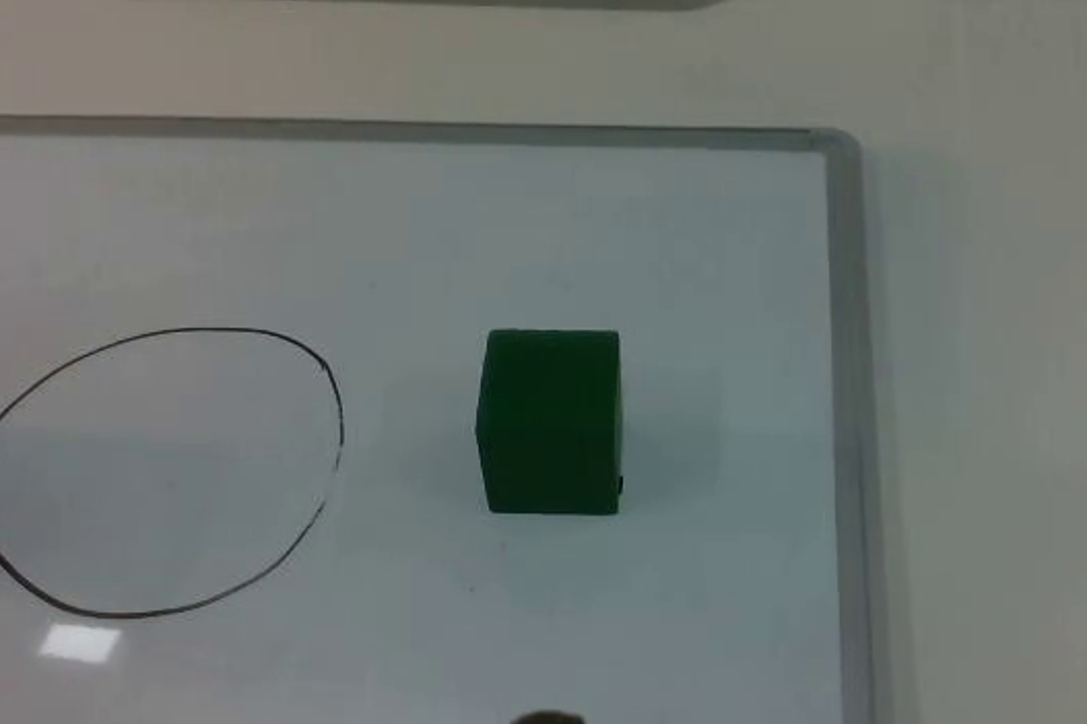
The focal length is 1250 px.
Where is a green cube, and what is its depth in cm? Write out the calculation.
Position in the image: (553, 423)
Opposite edges: (548, 331), (548, 514)
Size in the image = 514 - 331 = 183 px
Physical size ≈ 6.8 cm
Distance from the camera = focal length * physical size / size in the image = 1250 * 6.8 / 183 = 46.4 cm
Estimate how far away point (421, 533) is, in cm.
46.6
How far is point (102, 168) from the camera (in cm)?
61.9
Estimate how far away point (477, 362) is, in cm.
52.2
